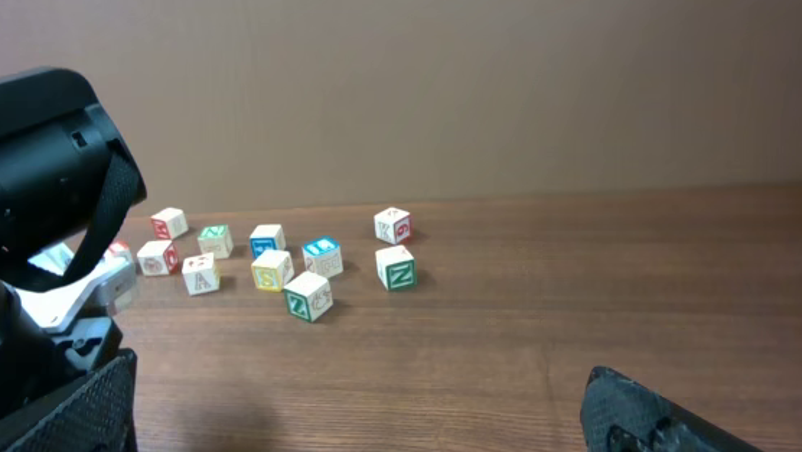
From the hand's current position, the green-faced cube located at (322, 249) is to the left.
Compared with the fingertips, the pale wooden cube located at (273, 270) sits off to the side by 86 millimeters to the left.
